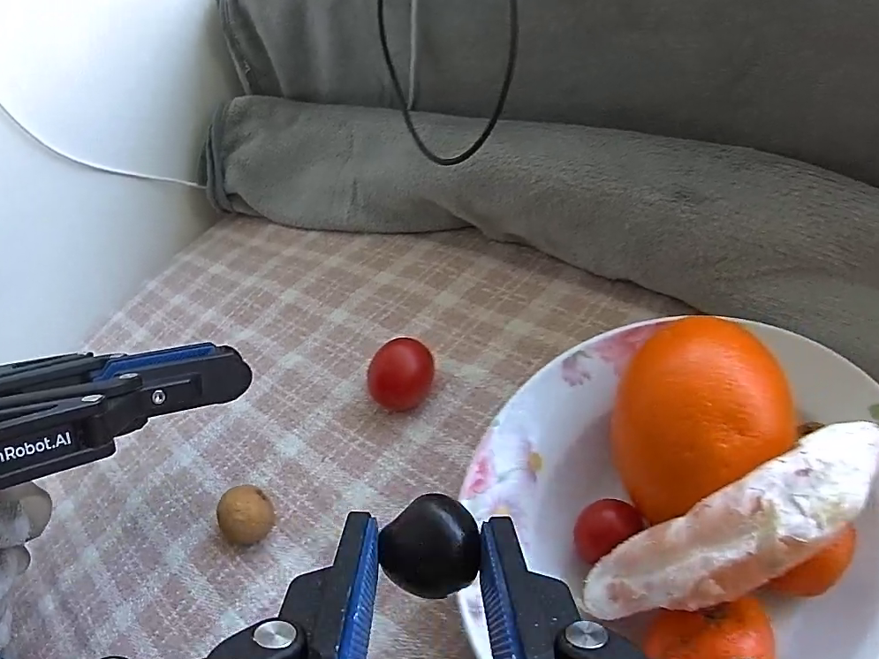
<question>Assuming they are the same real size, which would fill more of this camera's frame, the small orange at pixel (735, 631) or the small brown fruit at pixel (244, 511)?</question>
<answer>the small orange</answer>
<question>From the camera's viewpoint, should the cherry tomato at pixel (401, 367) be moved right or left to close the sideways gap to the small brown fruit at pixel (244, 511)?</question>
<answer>left</answer>
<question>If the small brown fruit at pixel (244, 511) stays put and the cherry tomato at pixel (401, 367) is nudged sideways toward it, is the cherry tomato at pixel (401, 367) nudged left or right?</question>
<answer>left</answer>
